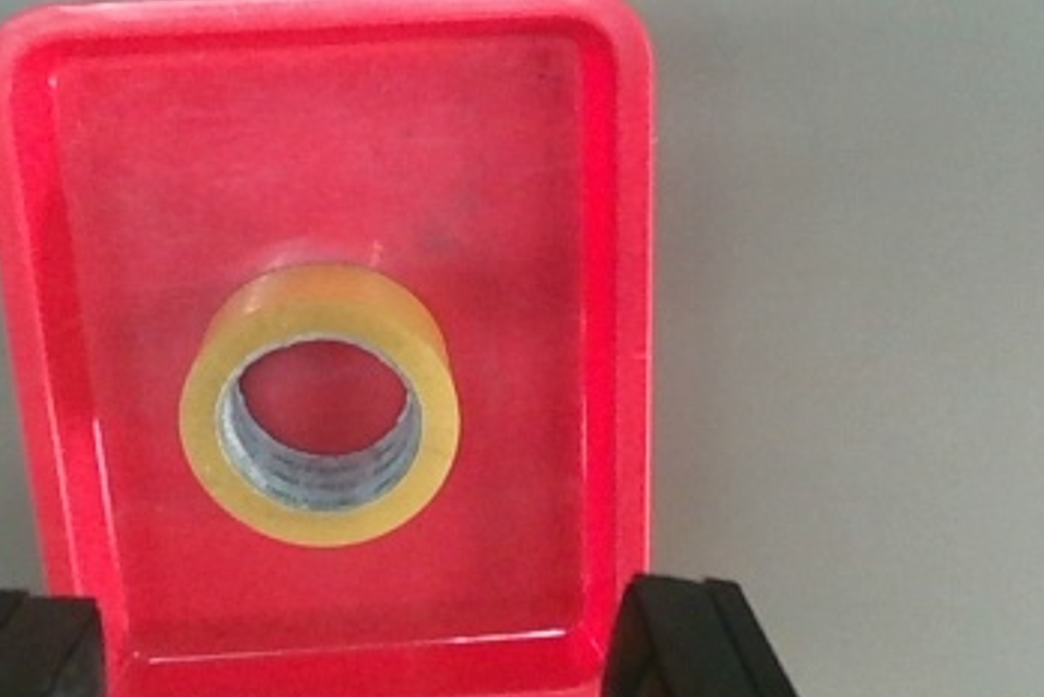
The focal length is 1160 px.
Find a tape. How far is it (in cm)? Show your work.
Position in the image: (306, 498)
Edges: (320, 264), (320, 545)
Apparent size = 545 − 264 = 281 px
Real size ≈ 11.8 cm
Depth = focal length × real size ÷ apparent size = 1160 × 11.8 ÷ 281 = 48.7 cm
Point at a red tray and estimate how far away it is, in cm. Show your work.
Position in the image: (441, 139)
Edges: (17, 376), (647, 346)
Apparent size = √((647 − 17)² + (376 − 346)²) = 631 px
Real size ≈ 26.4 cm
Depth = focal length × real size ÷ apparent size = 1160 × 26.4 ÷ 631 = 48.5 cm
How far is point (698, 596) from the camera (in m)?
0.177
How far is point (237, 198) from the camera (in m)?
0.490
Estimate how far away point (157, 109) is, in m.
0.478
